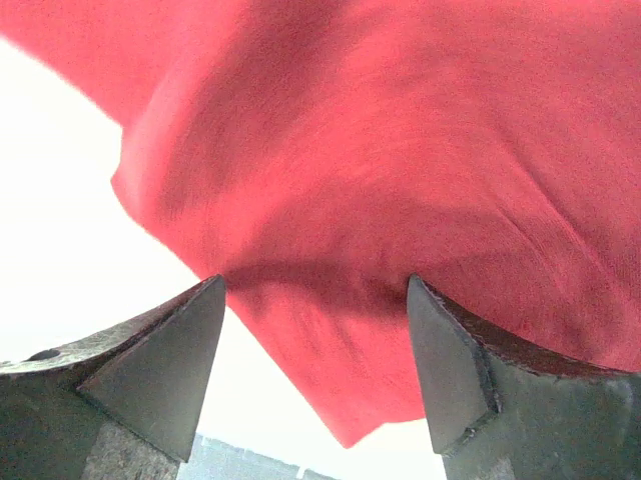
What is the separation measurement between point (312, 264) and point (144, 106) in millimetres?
84

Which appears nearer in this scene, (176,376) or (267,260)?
(176,376)

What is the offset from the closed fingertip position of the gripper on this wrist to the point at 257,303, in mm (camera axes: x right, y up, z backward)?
(-24, -9, -15)

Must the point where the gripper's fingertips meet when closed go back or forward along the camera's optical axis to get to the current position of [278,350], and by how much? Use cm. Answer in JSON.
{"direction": "forward", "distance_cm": 2.5}

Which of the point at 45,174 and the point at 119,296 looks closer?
the point at 45,174

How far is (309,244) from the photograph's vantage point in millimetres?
150

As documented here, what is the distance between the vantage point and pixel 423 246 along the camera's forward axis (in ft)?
0.465

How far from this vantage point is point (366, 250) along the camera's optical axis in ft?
0.483

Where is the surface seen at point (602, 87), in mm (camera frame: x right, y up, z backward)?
(75, 41, -106)

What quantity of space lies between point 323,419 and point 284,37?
164 millimetres

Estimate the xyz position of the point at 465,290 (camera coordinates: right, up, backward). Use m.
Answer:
(0.050, -0.019, -0.144)

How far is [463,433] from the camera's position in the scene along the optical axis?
0.086 metres

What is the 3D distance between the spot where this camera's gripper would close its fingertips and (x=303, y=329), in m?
0.028

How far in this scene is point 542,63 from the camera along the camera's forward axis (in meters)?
0.108

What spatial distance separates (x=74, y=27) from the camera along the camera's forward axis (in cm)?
13.2

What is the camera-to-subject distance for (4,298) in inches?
9.89

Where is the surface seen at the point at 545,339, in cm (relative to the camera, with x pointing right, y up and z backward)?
(7.9, -3.7, -14.2)

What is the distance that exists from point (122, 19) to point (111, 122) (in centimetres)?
4.6

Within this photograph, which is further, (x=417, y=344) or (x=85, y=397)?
(x=417, y=344)

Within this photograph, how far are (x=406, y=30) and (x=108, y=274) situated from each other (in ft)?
0.606

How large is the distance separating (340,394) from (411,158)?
112 mm

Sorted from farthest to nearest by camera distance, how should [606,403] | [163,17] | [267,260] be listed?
[267,260] > [163,17] > [606,403]

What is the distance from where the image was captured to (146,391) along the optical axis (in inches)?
3.41

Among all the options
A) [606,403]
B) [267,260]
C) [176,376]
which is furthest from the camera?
[267,260]

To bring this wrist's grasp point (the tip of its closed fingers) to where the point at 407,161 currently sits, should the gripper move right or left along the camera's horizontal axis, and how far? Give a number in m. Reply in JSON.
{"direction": "right", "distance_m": 0.031}

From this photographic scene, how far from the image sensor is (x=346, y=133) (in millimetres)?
131
